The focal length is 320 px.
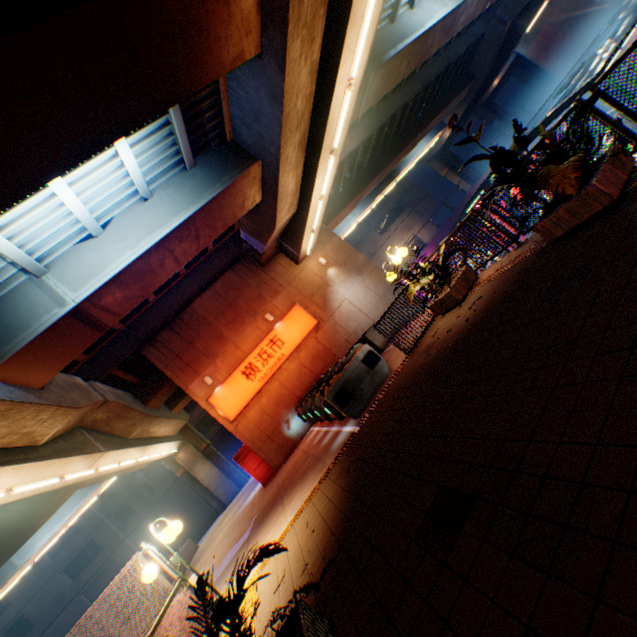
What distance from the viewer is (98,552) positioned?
3269 cm

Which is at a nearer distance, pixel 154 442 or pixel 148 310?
pixel 148 310

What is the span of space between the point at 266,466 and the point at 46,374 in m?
9.53

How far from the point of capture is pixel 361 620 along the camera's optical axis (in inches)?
113

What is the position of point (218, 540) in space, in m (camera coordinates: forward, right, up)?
(15.52, -4.88, -10.84)

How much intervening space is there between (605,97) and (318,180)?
906 centimetres

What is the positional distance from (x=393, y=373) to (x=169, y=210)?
8231 mm

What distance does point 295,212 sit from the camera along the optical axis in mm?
14539

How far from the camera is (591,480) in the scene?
198 centimetres

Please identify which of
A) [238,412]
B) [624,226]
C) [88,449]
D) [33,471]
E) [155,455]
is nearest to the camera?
[624,226]

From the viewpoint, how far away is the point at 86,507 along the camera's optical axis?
69.9 ft

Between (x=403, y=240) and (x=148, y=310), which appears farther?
(x=403, y=240)

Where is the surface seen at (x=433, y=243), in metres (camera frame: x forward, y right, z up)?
(25.88, 9.34, 6.10)

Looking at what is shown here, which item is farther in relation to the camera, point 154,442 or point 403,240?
point 403,240

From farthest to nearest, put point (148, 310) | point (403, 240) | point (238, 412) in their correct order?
point (403, 240), point (148, 310), point (238, 412)

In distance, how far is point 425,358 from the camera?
698 centimetres

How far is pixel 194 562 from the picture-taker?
1777 centimetres

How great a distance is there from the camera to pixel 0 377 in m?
7.98

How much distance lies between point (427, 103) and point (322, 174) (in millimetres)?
24685

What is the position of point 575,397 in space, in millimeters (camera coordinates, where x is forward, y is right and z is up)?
(2555, 2064, -635)

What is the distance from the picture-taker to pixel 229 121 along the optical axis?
1031 cm

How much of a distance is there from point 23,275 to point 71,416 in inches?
186

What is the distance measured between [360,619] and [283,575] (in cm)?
293
